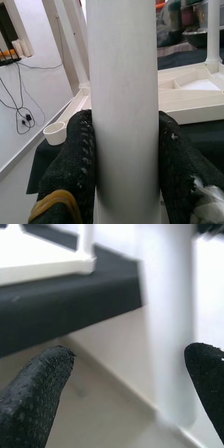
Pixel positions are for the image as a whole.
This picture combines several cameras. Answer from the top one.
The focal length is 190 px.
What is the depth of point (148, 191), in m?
0.08
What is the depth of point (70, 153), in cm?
6.4
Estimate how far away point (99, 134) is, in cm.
7.7
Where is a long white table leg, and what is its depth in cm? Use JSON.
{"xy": [122, 93], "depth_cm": 7.1}
